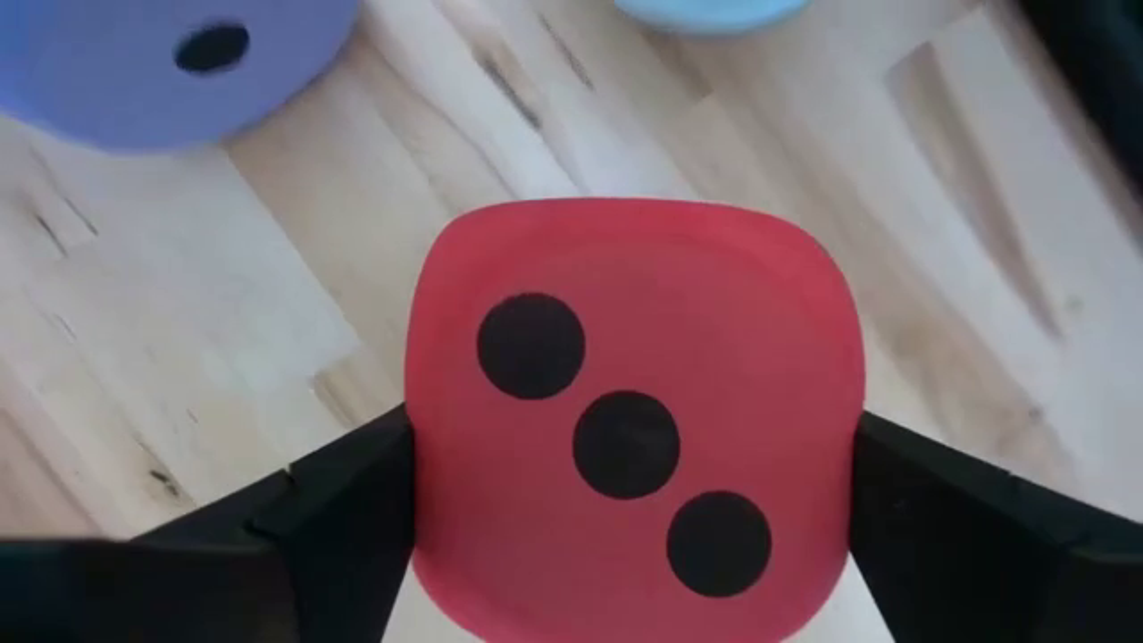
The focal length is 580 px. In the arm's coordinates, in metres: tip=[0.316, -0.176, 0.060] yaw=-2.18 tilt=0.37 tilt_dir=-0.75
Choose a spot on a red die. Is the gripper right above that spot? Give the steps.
Red die: pixel (629, 440)
Spot straight below the gripper: (629, 423)
Error right in the image ≈ -0.003 m
Error up in the image ≈ 0.000 m
Image right, in the arm's axes = (cos(yaw), sin(yaw)) = (cos(-2.18), sin(-2.18)) = (-0.572, -0.820)
Image up, in the arm's axes = (-sin(yaw), cos(yaw)) = (0.820, -0.572)
Move = error right * image right + error up * image up = -0.003 * (-0.572, -0.820) + 0.000 * (0.820, -0.572) = (0.002, 0.002) m
Target = tip + move = (0.316, -0.176) + (0.002, 0.002) = (0.318, -0.174) m
Distance to move = sqrt(0.002^2 + 0.002^2) = 0.003 m
Lined up (within 0.02 m)? 0.003 < 0.02, so yes
